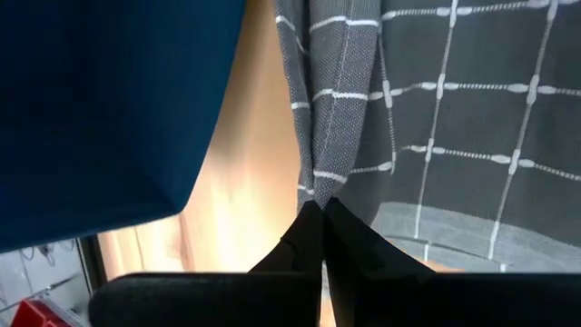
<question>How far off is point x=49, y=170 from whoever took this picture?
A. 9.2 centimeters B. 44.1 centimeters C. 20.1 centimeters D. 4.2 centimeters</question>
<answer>C.</answer>
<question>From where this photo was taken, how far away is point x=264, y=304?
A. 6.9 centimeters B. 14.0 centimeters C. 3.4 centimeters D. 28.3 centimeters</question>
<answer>C.</answer>
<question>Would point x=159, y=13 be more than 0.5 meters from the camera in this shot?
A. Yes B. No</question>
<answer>B.</answer>
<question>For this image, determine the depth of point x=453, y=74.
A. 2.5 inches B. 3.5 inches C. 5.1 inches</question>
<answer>C.</answer>
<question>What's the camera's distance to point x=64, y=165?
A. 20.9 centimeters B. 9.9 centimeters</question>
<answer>A.</answer>
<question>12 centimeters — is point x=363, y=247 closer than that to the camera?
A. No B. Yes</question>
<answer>B.</answer>
